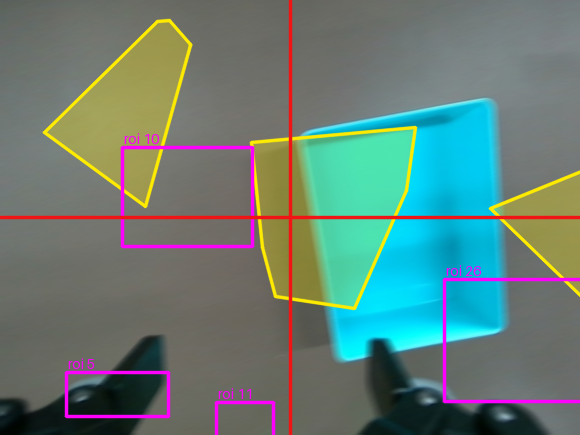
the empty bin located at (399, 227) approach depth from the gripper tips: 391 millimeters
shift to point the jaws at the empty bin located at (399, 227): right 183 millimeters, then up 2 millimeters
